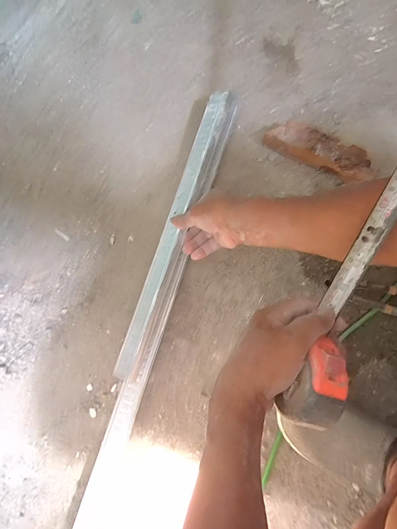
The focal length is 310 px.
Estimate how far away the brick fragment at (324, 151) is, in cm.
55.1
